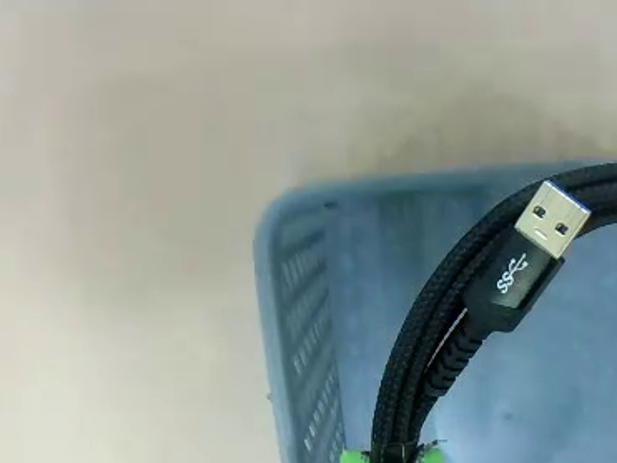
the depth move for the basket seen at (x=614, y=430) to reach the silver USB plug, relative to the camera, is closer
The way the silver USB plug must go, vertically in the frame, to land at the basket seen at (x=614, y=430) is down.
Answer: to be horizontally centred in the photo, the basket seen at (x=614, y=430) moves left.
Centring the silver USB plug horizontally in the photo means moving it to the left.
